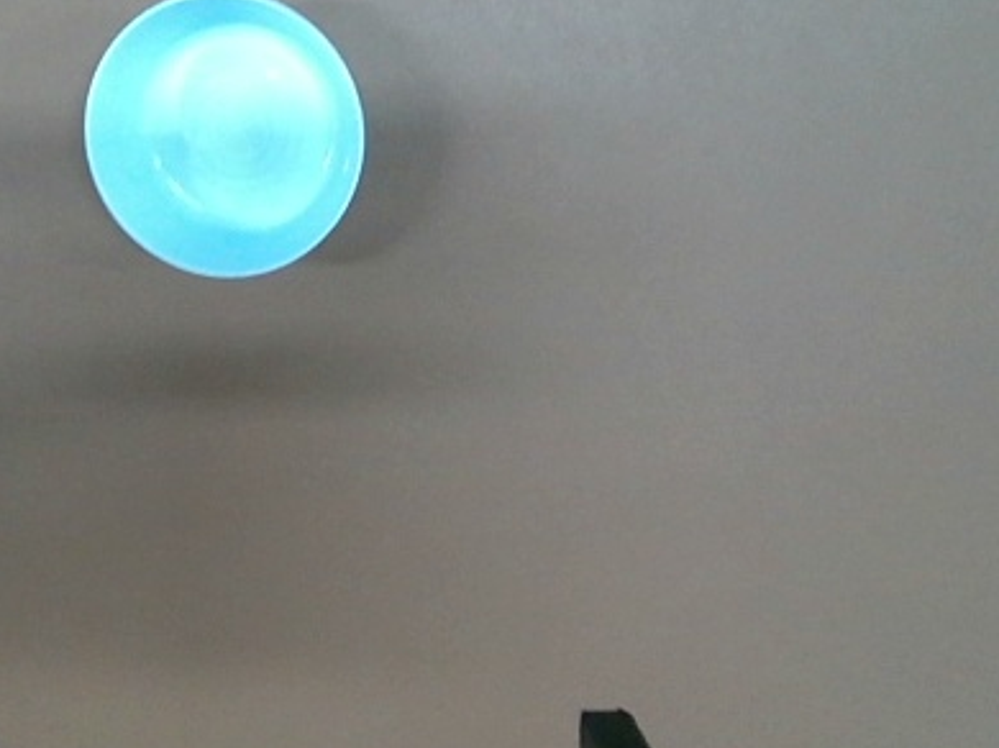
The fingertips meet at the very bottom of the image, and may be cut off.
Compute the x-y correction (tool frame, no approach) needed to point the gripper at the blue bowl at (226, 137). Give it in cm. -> Left by 4.6 centimetres; up by 13.3 centimetres
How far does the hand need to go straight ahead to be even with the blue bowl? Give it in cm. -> ~31.9 centimetres
